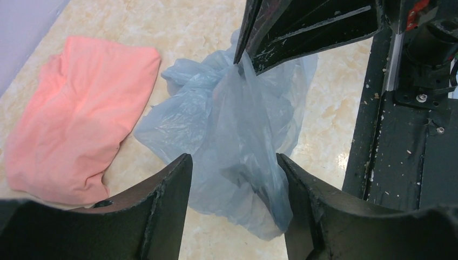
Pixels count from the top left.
**Can you estimate how long the salmon-pink cloth @ (85, 108) is in cm? Round it.**
32

